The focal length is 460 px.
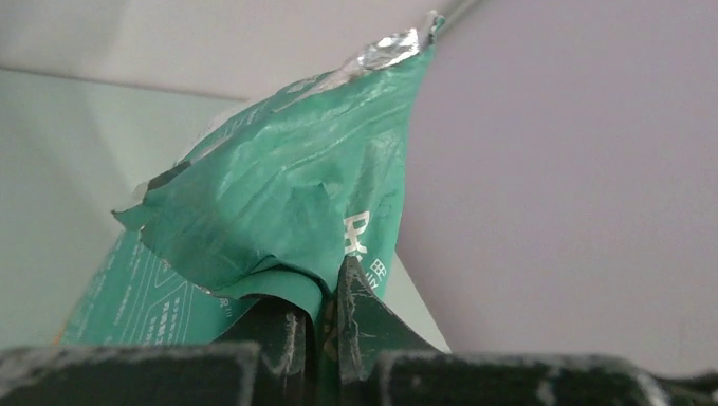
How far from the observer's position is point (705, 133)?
2.083 ft

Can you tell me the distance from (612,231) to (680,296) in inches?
4.78

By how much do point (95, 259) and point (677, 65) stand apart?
2.492 feet

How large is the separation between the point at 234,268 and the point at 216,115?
583 mm

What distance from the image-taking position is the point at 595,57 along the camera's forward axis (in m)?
0.696

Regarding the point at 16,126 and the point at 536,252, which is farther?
the point at 536,252

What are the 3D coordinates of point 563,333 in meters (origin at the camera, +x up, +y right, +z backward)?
(-0.208, 0.323, -0.737)

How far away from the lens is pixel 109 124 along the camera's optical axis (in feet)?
1.632

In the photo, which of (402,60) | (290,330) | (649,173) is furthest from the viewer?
(649,173)

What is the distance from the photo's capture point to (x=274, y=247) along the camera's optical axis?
105mm

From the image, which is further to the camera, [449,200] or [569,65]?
[449,200]

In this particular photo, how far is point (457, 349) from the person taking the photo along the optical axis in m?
0.828

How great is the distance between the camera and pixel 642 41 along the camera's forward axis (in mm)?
666

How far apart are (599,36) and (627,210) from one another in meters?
0.261

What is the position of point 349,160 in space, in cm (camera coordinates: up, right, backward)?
(1.3, -0.3, -13.9)

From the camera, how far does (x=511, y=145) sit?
765mm

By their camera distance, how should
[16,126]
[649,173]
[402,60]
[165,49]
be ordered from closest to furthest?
[402,60] < [16,126] < [165,49] < [649,173]

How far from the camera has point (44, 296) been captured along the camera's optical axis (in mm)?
355

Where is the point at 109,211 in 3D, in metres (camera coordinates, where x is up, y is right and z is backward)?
(-0.009, -0.250, -0.439)

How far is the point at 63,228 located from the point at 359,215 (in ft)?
1.220

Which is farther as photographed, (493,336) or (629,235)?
(493,336)

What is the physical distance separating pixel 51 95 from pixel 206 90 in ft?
0.726

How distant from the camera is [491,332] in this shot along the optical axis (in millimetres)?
796
